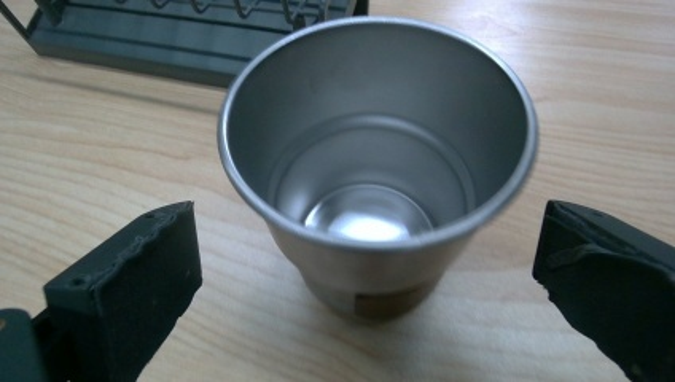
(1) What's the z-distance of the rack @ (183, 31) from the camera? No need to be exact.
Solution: Measured from the camera, the rack @ (183, 31) is 22 cm away.
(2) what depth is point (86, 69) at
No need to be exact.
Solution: Point (86, 69) is at a depth of 24 cm.
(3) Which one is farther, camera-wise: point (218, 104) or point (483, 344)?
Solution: Of point (218, 104) and point (483, 344), the one with the larger depth is point (218, 104).
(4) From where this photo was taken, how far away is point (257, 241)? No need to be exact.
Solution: As far as I can tell, point (257, 241) is 16 cm from the camera.
